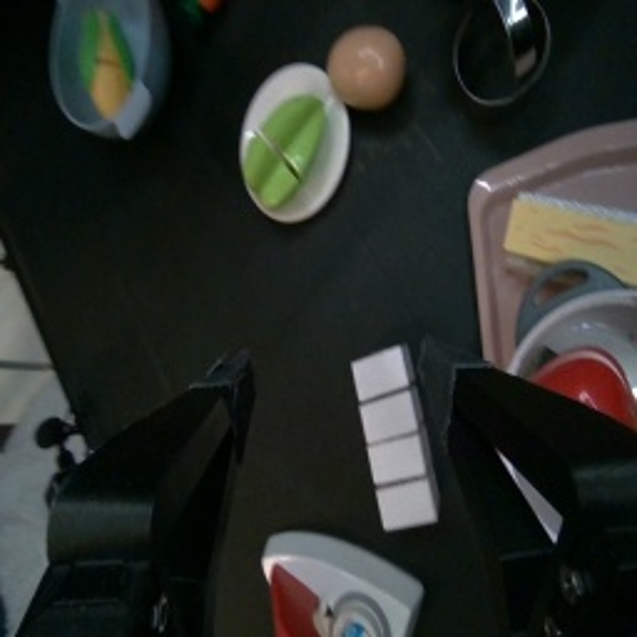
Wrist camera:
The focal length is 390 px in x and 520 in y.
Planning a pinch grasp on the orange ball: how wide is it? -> 6.2 cm
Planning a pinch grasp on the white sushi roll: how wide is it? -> 4.1 cm
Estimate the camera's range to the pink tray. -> 27.5 cm
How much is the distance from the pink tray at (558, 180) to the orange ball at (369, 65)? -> 15.3 cm
